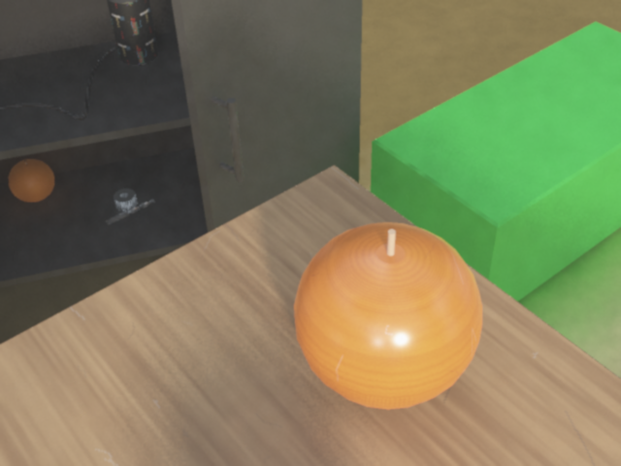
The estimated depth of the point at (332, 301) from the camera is 27.8 cm.
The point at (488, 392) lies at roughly 31.5 cm from the camera.
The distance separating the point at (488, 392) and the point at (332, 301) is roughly 8.1 cm.
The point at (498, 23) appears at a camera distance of 197.9 cm.
